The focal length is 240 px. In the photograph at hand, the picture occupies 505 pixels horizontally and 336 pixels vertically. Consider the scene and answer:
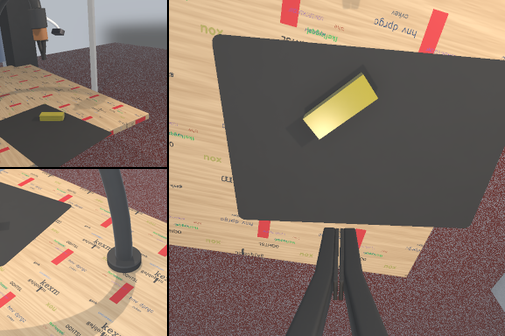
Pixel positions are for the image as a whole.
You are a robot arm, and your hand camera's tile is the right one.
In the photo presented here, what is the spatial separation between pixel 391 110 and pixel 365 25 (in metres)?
0.131

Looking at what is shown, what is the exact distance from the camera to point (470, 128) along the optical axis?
408 mm

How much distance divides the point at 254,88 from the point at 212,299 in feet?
5.615

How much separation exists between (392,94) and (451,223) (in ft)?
1.033

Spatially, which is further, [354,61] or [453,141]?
[453,141]

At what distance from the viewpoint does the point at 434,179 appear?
17.97 inches

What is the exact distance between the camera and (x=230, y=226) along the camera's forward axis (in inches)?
19.84

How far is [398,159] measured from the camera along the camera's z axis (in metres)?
0.435

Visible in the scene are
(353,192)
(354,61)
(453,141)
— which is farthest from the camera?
(353,192)

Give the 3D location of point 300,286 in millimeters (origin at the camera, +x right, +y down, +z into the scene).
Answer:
(-233, 771, 1546)

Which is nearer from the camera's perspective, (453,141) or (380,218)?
(453,141)

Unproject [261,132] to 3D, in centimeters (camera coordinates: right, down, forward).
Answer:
(-12.8, -6.1, 40.8)

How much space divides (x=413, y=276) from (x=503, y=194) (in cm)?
74.3

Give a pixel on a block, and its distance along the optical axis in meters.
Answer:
(340,106), 0.361 meters

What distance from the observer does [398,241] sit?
531 mm

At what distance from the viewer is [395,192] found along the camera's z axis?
470 mm

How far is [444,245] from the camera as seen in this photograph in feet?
4.582

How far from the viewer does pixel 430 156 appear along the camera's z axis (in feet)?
1.420
